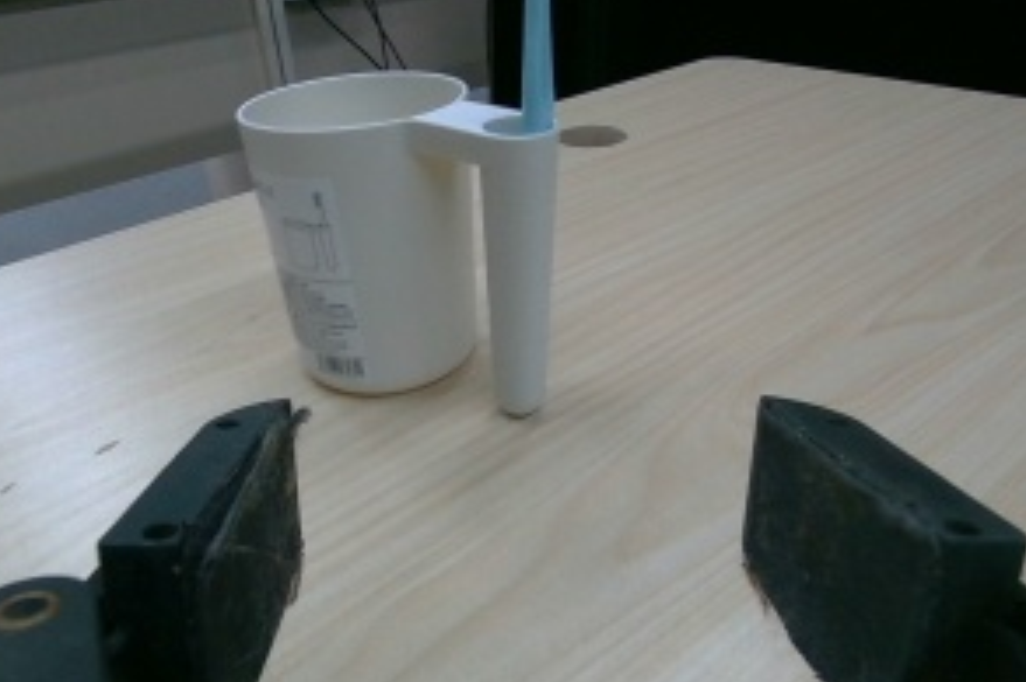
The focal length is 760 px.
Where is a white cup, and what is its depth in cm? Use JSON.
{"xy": [358, 141], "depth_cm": 21.8}
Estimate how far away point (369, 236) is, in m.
0.235
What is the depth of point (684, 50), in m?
1.372
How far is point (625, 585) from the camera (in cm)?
19.7
